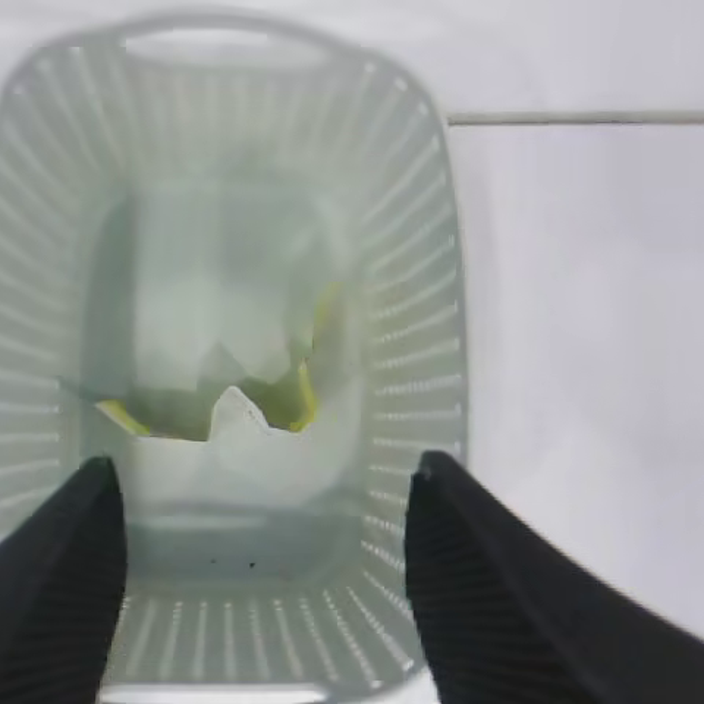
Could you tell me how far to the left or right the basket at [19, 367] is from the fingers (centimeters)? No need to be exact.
Left: 9 centimeters

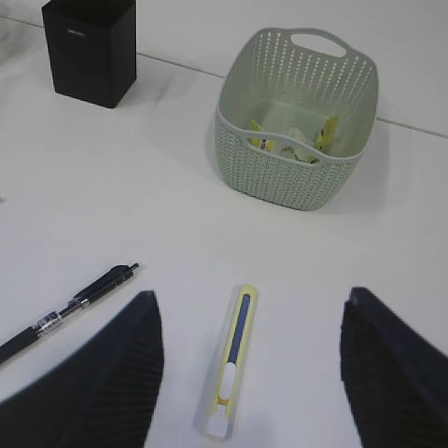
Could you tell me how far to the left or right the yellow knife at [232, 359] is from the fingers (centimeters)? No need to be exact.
Left: 1 centimeter

